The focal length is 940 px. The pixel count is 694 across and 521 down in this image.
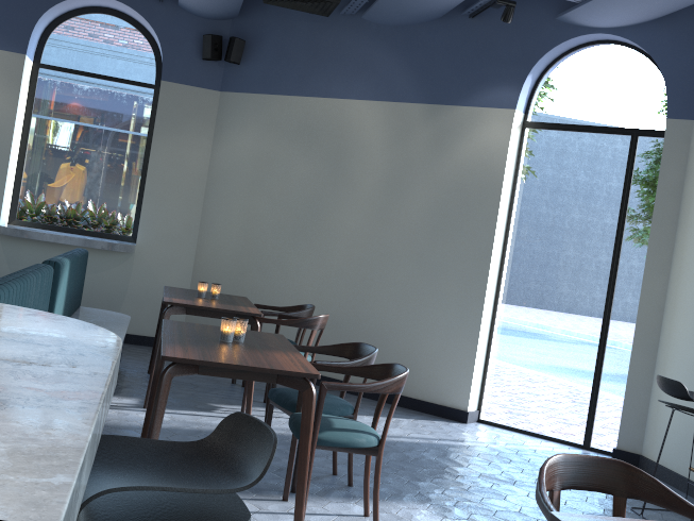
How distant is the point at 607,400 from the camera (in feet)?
24.5

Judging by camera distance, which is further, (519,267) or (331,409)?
(519,267)

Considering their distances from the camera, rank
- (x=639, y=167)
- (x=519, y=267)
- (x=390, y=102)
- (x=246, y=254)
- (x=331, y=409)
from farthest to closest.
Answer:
(x=246, y=254) > (x=390, y=102) > (x=519, y=267) > (x=639, y=167) > (x=331, y=409)

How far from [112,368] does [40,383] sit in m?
0.21

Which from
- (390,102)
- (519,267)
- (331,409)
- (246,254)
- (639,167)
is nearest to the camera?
(331,409)

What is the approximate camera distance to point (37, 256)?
31.1ft

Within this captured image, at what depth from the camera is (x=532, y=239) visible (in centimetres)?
792

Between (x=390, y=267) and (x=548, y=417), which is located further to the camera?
(x=390, y=267)

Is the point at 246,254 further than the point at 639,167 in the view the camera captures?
Yes

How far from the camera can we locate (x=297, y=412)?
191 inches

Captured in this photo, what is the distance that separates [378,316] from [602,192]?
7.40 ft

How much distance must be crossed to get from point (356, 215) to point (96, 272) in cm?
280

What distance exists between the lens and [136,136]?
10075 mm

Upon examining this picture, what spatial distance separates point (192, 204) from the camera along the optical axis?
9.72 metres

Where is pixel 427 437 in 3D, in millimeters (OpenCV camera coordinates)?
(608, 1329, 7070)

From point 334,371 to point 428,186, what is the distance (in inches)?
146

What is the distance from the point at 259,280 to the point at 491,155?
2682mm

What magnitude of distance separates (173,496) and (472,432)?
582 centimetres

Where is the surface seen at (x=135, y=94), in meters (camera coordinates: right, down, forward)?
(-2.22, -1.75, 10.05)

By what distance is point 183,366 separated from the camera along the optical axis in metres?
4.19

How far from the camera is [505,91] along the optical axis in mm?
7932

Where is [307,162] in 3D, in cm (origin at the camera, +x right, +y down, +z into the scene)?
(-37, -94, 904)

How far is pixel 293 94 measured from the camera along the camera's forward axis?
9.19 m
